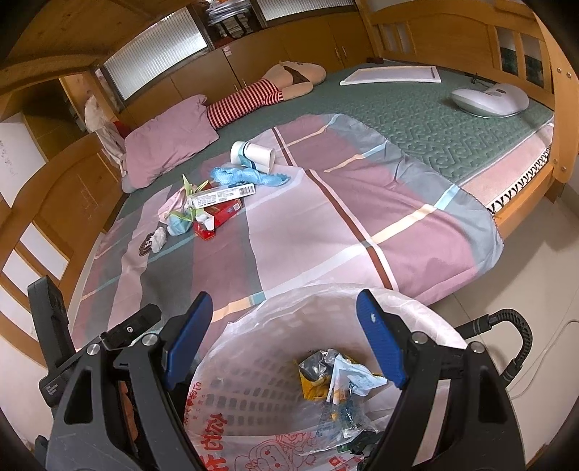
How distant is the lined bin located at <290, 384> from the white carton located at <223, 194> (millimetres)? 356 millimetres
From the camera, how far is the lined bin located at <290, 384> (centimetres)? 28.0 centimetres
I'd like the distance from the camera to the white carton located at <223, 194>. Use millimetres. 416 millimetres
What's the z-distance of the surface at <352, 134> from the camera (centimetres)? 48.0 centimetres
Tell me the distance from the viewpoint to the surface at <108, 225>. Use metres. 0.806 metres
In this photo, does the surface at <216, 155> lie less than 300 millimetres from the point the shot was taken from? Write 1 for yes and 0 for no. 0
